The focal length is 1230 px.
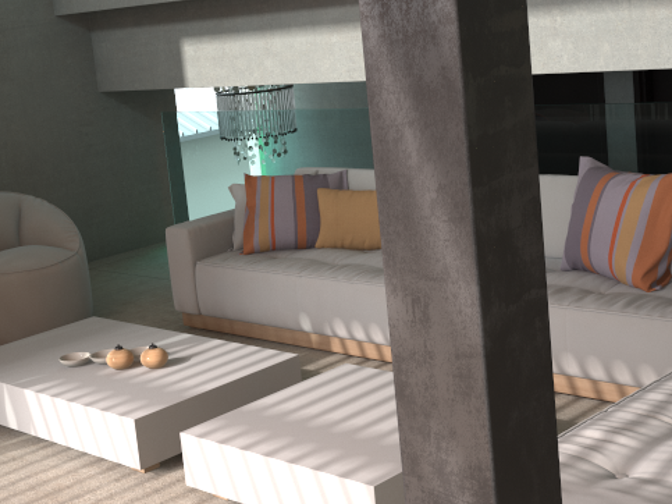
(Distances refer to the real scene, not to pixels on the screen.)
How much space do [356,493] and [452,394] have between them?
8.52 ft

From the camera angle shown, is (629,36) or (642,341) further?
(629,36)

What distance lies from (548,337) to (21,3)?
742cm

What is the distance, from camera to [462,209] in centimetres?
125

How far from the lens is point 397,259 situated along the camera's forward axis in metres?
1.33

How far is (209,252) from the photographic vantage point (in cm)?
662

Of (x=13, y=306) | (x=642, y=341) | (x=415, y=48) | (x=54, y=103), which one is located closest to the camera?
(x=415, y=48)

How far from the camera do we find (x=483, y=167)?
4.12ft

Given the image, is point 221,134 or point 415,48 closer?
point 415,48

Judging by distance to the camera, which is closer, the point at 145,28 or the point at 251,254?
the point at 251,254

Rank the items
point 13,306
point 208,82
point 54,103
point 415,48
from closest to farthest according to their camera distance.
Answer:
point 415,48 → point 13,306 → point 208,82 → point 54,103

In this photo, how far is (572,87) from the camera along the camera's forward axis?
8.25 metres

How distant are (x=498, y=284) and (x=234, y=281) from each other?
5081 mm

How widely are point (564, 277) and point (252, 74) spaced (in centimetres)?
292

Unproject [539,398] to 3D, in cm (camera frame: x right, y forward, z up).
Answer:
(22, 136, -16)

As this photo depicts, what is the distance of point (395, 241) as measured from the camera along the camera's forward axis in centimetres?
132

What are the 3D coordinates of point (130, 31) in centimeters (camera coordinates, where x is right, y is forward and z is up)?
(-141, 832, 152)

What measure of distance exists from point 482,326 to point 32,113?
7.44 m

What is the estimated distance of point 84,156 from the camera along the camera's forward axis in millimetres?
8656

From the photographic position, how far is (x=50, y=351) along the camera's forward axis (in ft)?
18.3

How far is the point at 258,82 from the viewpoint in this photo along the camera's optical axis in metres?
7.61

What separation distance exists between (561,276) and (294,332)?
1397 mm

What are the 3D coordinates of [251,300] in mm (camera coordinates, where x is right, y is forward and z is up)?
(-434, 6265, -244)
